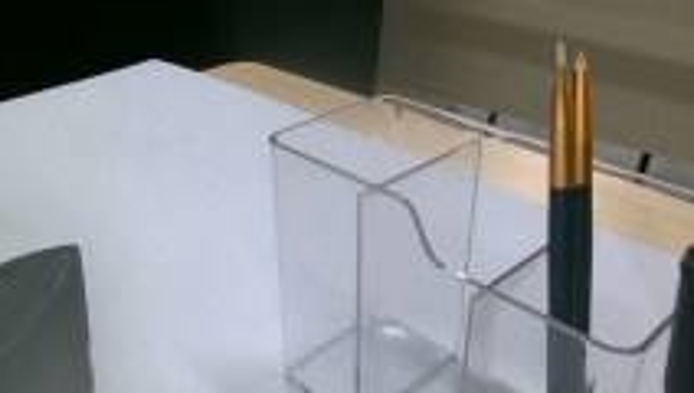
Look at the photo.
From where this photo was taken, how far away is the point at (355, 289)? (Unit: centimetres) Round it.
22 cm
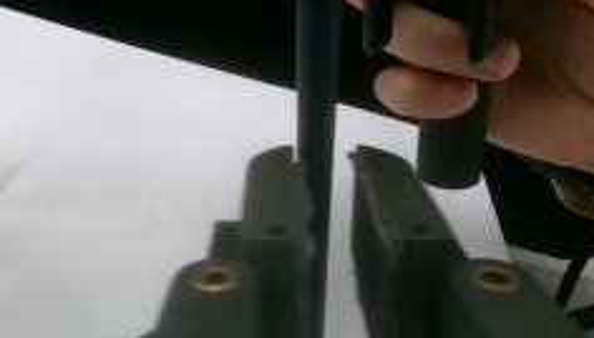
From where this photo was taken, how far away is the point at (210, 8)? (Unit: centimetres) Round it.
89 cm
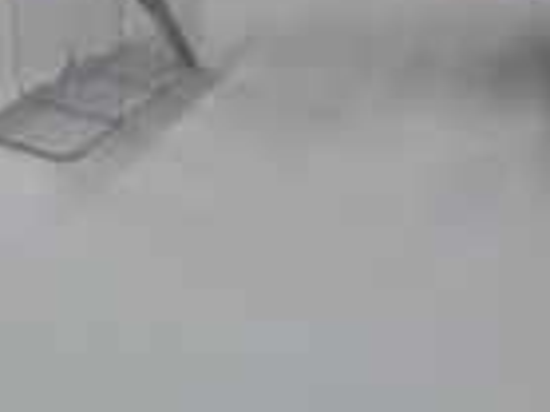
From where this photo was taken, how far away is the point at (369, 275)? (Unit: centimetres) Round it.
31 cm
